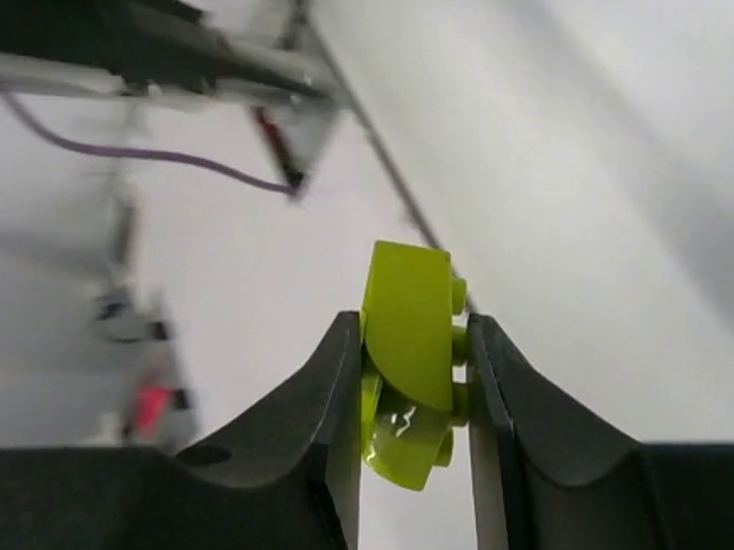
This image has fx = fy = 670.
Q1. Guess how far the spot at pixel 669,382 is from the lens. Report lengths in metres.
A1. around 0.342 metres

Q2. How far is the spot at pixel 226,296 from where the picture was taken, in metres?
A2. around 0.796 metres

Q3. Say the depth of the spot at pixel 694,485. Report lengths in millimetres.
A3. around 33 millimetres

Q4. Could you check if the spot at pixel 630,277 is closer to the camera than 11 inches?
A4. no

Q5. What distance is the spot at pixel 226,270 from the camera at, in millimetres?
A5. around 791 millimetres

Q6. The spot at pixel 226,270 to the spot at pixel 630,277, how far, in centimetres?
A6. around 53.3 centimetres

